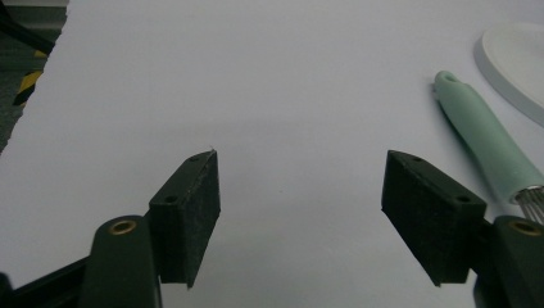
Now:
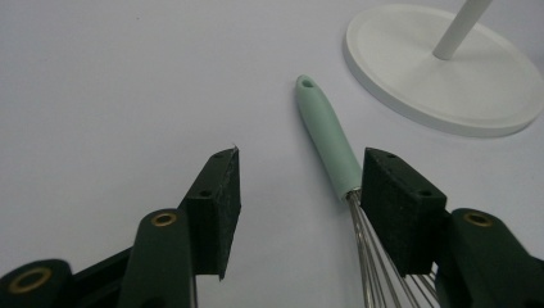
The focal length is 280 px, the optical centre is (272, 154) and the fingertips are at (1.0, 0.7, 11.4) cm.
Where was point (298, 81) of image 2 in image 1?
[439, 76]
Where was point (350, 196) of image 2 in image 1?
[522, 196]
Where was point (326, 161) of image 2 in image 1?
[484, 155]
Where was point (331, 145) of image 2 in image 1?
[491, 139]
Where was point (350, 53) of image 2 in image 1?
[489, 59]
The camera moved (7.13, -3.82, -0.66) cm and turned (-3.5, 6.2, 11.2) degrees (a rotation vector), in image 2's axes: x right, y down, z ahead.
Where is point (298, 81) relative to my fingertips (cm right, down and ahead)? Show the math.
Same point in image 1: (439, 76)
Lens distortion: small
With the camera's turn undone = (439, 76) rotated by (3.5, -6.2, -11.2) degrees = (385, 35)
Parallax in x = 385 - 298 = 87 px
Pixels from centre = 385 - 272 = 113 px
Depth = (focal length * move right - pixels from centre * move ahead) / parallax = (280 * 7.13 - 113 * (-0.66)) / 87 = (1996.4 - (-74.58)) / 87 = 2070.98 / 87 = 23.8 cm
Right of the camera = (x - centre x) * depth / focal length = (298 - 272) * 23.8 / 280 = 2.2 cm
Down from the camera = (y - centre y) * depth / focal length = (81 - 154) * 23.8 / 280 = -6.2 cm
Offset = (right, down, depth) - fingertips = (2.2, -6.2, 23.8) - (1.0, 0.7, 11.4) = (1.2, -6.9, 12.4) cm
If I closed now, would that point be between the fingertips? no
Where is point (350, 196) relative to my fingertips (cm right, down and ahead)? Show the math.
Same point in image 1: (522, 196)
Lens distortion: small
With the camera's turn undone = (522, 196) rotated by (3.5, -6.2, -11.2) degrees = (473, 134)
Parallax in x = 473 - 350 = 123 px
Pixels from centre = 473 - 272 = 201 px
Depth = (focal length * move right - pixels from centre * move ahead) / parallax = (280 * 7.13 - 201 * (-0.66)) / 123 = (1996.4 - (-132.66)) / 123 = 2129.06 / 123 = 17.3 cm
Right of the camera = (x - centre x) * depth / focal length = (350 - 272) * 17.3 / 280 = 4.8 cm
Down from the camera = (y - centre y) * depth / focal length = (196 - 154) * 17.3 / 280 = 2.6 cm
Offset = (right, down, depth) - fingertips = (4.8, 2.6, 17.3) - (1.0, 0.7, 11.4) = (3.8, 1.9, 5.9) cm
If I closed now, would that point be between the fingertips? no
